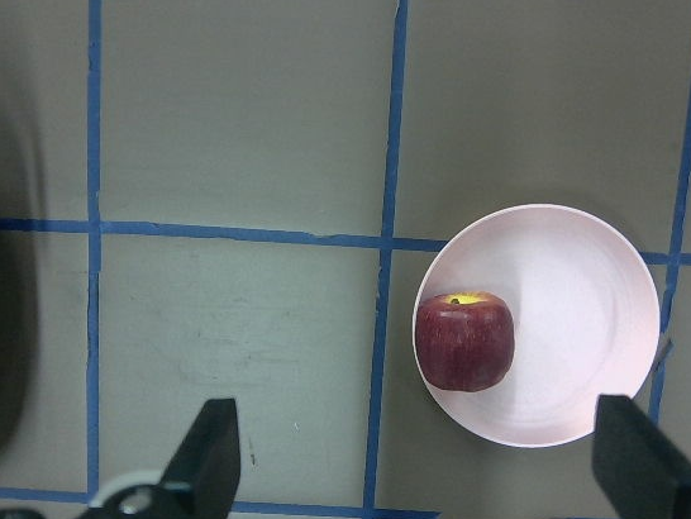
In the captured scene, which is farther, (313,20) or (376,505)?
(376,505)

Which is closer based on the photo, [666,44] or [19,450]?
[666,44]

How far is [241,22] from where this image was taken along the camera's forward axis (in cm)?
46.4

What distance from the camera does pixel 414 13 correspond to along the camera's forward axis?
0.460 metres

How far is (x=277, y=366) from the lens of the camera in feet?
1.620

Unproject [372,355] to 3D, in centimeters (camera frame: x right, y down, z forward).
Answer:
(2.3, 7.9, 49.1)

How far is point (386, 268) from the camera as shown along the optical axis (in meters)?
0.482

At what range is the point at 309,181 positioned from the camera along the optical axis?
1.562ft

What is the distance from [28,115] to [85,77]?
0.179ft

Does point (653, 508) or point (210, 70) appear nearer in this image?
point (653, 508)

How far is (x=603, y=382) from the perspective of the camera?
477mm

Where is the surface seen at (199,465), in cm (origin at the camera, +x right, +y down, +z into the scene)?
(-2.8, 3.9, 11.4)

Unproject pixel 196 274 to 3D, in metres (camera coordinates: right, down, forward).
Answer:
(-0.120, 0.012, 0.487)

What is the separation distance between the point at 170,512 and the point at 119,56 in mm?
446

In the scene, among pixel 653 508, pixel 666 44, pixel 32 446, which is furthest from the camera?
pixel 32 446

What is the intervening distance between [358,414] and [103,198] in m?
0.272

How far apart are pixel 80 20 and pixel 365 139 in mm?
237

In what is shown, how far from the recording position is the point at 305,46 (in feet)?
1.525

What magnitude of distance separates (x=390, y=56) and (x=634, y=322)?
288 mm

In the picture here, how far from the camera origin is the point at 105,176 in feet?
1.576

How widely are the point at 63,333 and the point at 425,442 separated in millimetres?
314

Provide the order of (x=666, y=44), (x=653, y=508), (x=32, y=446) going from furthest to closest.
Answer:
(x=32, y=446)
(x=666, y=44)
(x=653, y=508)

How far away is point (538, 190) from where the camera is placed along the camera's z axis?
0.472 meters
